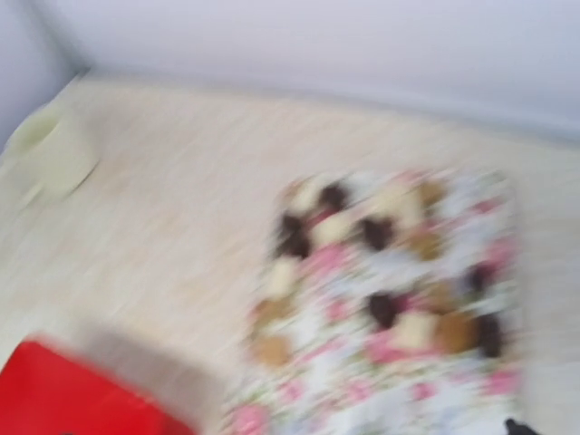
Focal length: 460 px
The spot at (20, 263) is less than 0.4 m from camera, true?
no
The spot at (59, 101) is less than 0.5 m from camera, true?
no
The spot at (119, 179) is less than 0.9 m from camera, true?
yes
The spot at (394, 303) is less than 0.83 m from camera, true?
yes
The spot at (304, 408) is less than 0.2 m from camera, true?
no
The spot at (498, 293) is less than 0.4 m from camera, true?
yes
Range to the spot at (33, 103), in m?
about 0.790 m
